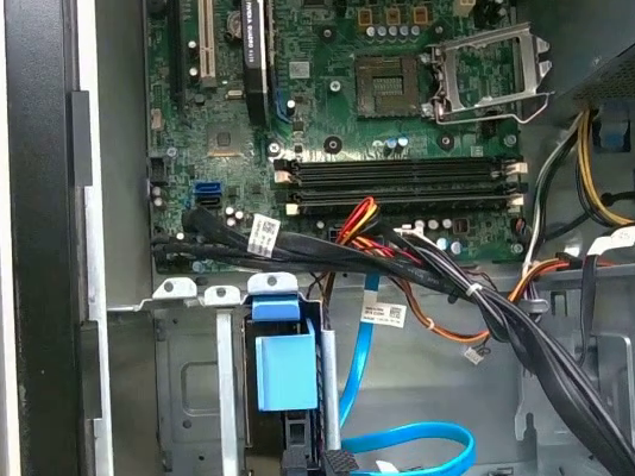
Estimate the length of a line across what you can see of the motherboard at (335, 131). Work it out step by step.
True size: about 24.3 cm
Edges: (149, 131), (517, 131)
Apparent size = 517 - 149 = 368 px
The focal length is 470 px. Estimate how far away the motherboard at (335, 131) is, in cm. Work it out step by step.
Depth = focal length * true size / apparent size = 470 * 24.3 / 368 = 31.0 cm
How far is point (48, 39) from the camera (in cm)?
14.9
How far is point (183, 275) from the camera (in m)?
0.309
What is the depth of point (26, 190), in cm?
14.8
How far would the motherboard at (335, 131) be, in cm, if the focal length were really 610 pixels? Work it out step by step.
Depth = focal length * true size / apparent size = 610 * 24.3 / 368 = 40.3 cm
